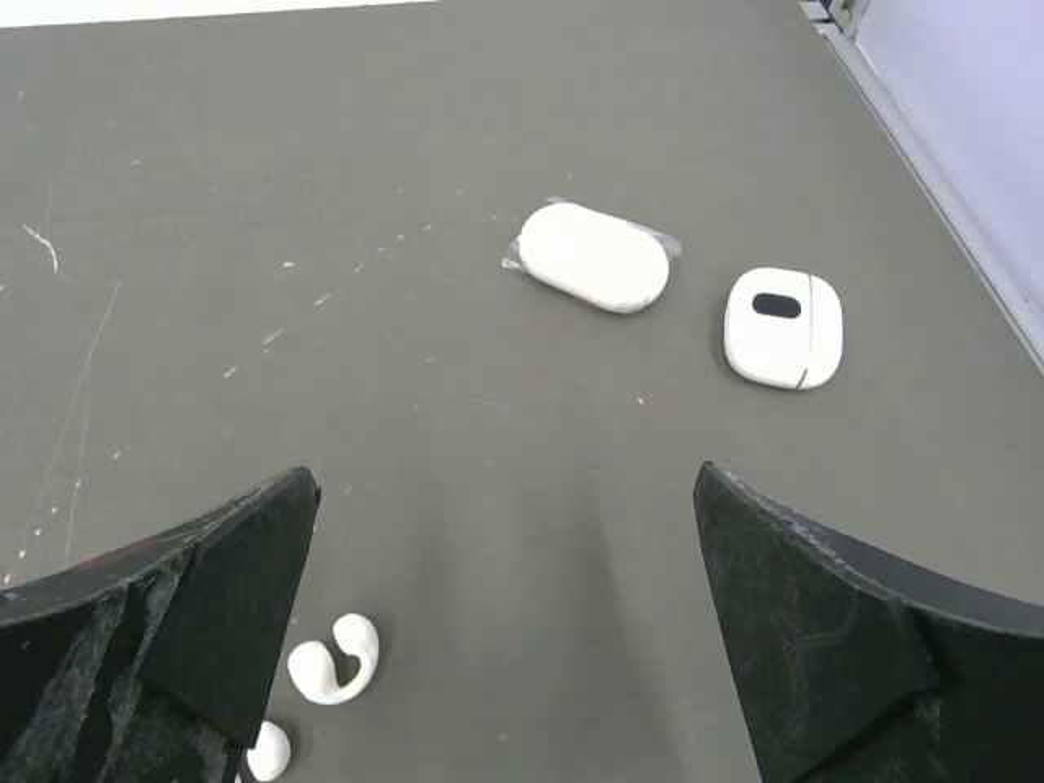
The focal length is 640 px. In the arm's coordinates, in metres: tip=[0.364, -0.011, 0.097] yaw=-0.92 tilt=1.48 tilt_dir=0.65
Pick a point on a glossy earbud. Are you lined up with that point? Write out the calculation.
Glossy earbud: at (310, 664)
Where the gripper would land if it went straight down: (512, 594)
Error right in the image ≈ -0.062 m
Error up in the image ≈ -0.024 m
Image right, in the arm's axes = (cos(yaw), sin(yaw)) = (cos(-0.92), sin(-0.92)) = (0.606, -0.796)
Image up, in the arm's axes = (-sin(yaw), cos(yaw)) = (0.796, 0.606)
Move = error right × image right + error up × image up = -0.062 × (0.606, -0.796) + (-0.024) × (0.796, 0.606) = (-0.057, 0.035) m
Target = tip + move = (0.364, -0.011) + (-0.057, 0.035) = (0.307, 0.024) m
Length of the move = √((-0.057)² + 0.035²) = 0.067 m
Lined up (within 0.02 m)? 0.067 ≥ 0.02, so no
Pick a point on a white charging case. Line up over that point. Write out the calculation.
White charging case: at (785, 327)
Where the gripper would land if it went straight down: (512, 594)
Error right in the image ≈ 0.106 m
Error up in the image ≈ 0.096 m
Image right, in the arm's axes = (cos(yaw), sin(yaw)) = (cos(-0.92), sin(-0.92)) = (0.606, -0.796)
Image up, in the arm's axes = (-sin(yaw), cos(yaw)) = (0.796, 0.606)
Move = error right × image right + error up × image up = 0.106 × (0.606, -0.796) + 0.096 × (0.796, 0.606) = (0.141, -0.026) m
Target = tip + move = (0.364, -0.011) + (0.141, -0.026) = (0.505, -0.037) m
Length of the move = √(0.141² + (-0.026)²) = 0.143 m
Lined up to begin with (within 0.02 m)? 0.143 ≥ 0.02, so no
